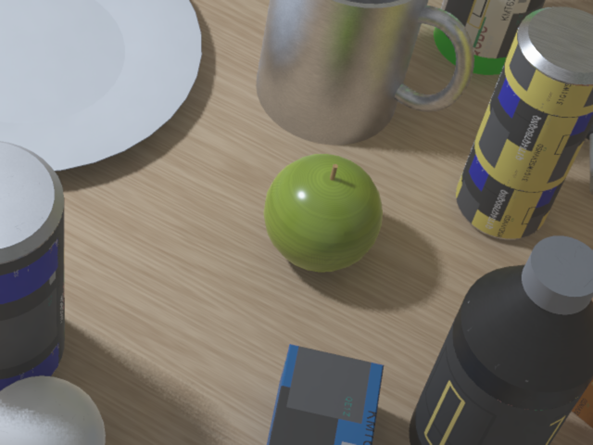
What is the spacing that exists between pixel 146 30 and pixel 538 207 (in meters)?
0.25

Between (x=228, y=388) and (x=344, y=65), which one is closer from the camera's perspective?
(x=228, y=388)

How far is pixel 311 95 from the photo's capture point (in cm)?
70.5

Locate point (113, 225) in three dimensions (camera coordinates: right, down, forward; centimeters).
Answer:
(-9.8, 0.2, 67.8)

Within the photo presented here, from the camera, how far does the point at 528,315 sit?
51.9 centimetres

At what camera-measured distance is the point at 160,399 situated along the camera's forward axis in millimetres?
619

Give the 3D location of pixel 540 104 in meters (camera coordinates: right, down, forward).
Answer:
(0.120, -0.058, 0.622)

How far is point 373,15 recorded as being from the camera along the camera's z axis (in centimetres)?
65.4

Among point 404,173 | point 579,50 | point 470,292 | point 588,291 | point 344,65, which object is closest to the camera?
point 588,291

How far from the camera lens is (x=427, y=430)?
0.60 metres

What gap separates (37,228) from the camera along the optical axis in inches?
20.51

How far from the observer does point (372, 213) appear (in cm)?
64.8

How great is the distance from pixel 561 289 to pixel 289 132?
0.27 metres

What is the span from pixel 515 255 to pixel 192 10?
9.53 inches

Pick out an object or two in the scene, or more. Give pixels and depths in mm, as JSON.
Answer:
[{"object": "bottle", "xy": [513, 353], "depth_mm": 525}]

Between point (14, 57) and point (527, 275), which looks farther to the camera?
point (14, 57)

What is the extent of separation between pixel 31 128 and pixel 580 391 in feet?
1.10

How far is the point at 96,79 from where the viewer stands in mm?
734
